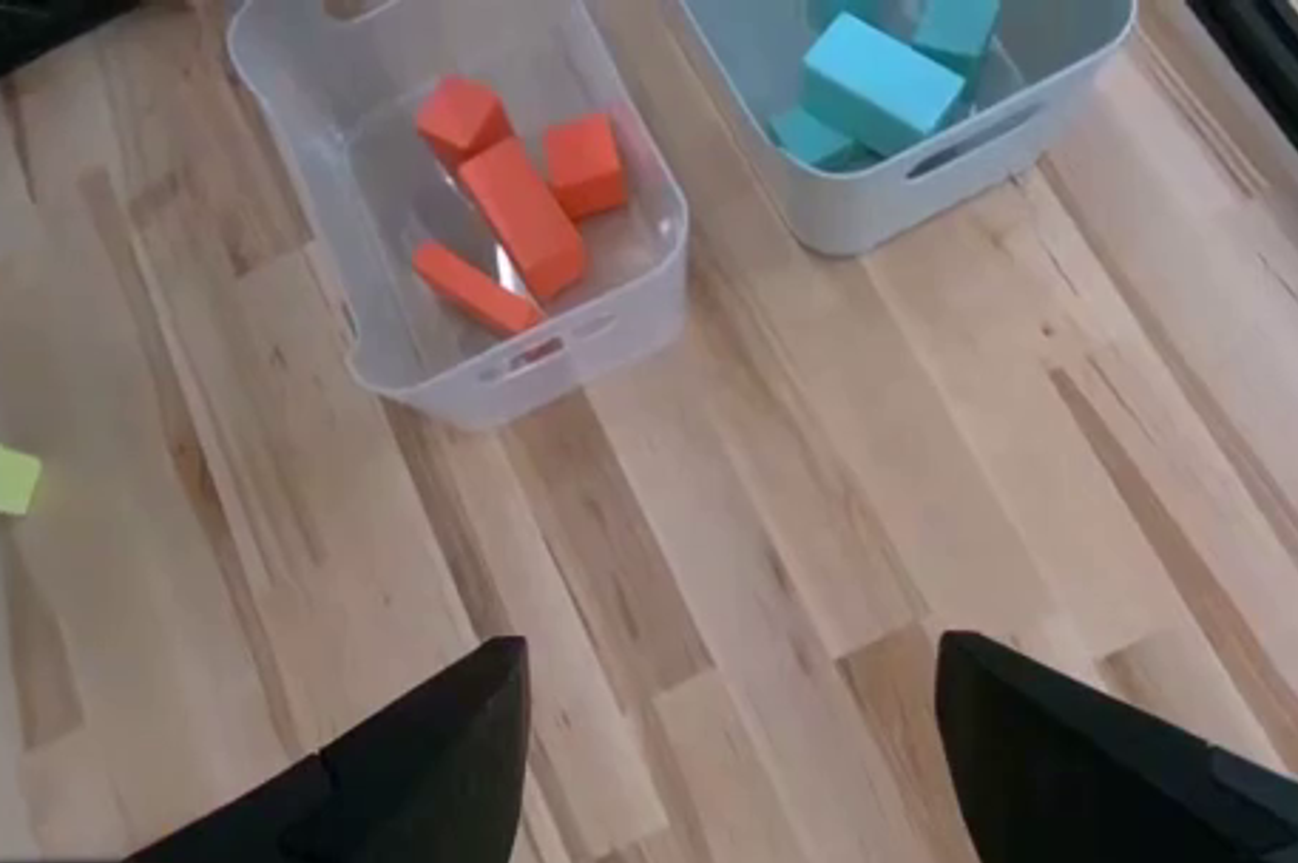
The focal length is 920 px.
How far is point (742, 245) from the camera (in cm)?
41.9
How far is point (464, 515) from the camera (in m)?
0.412
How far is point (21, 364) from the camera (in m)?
0.459
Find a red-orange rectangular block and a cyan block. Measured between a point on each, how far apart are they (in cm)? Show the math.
Red-orange rectangular block: pixel (541, 239), depth ~ 39.6 cm
Cyan block: pixel (881, 89), depth ~ 37.3 cm
Difference across the image ~ 15.2 cm
Depth difference = 39.6 - 37.3 = 2.3 cm
Distance = sqrt(difference across the image**2 + depth difference**2) = sqrt(15.2**2 + 2.3**2) = 15.4 cm
